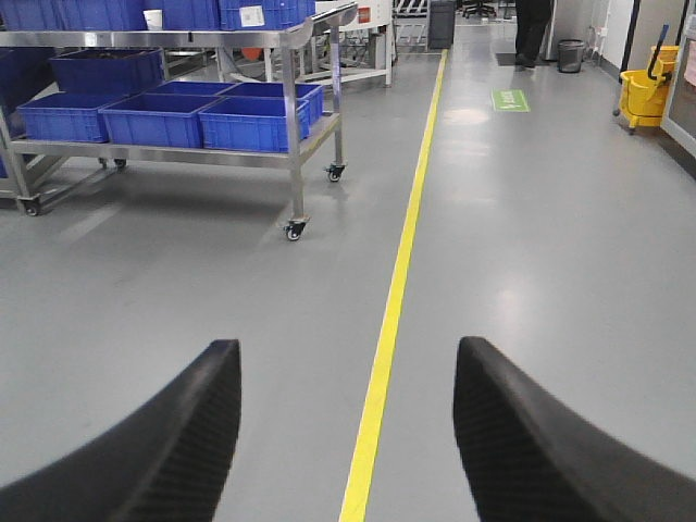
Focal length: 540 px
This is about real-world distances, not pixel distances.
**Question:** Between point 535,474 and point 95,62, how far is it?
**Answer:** A string stretched from point 95,62 to point 535,474 would measure 3073mm.

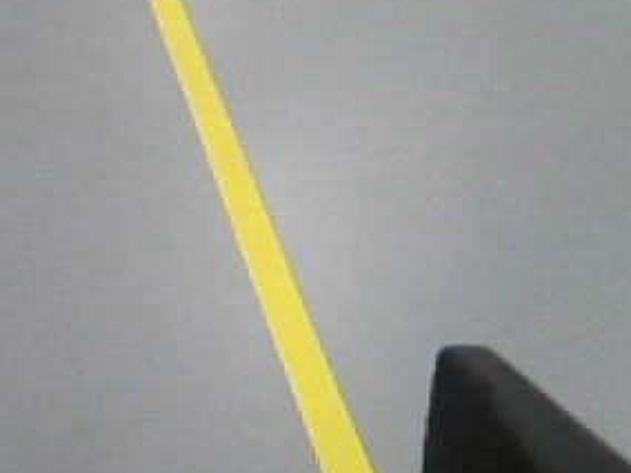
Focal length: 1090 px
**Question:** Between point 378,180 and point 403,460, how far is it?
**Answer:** A string stretched from point 403,460 to point 378,180 would measure 429mm.

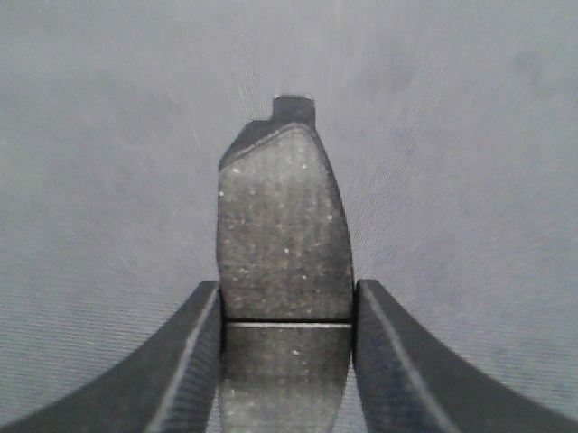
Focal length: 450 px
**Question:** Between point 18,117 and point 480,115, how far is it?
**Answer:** A string stretched from point 480,115 to point 18,117 would measure 343mm.

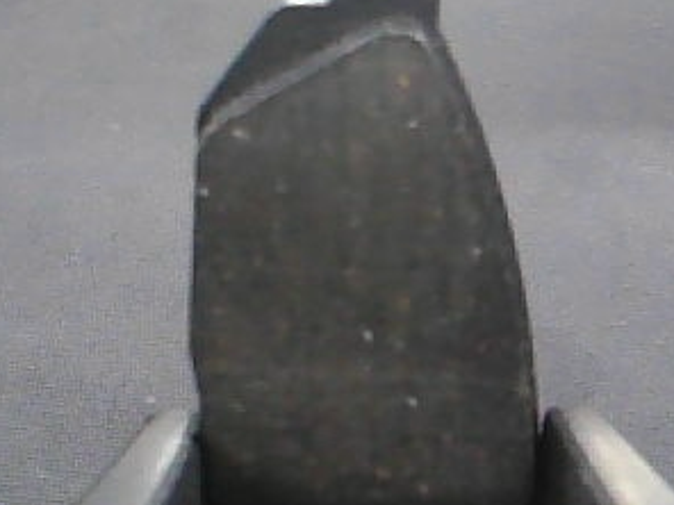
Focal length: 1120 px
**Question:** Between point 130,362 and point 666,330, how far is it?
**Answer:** A string stretched from point 666,330 to point 130,362 would measure 242mm.

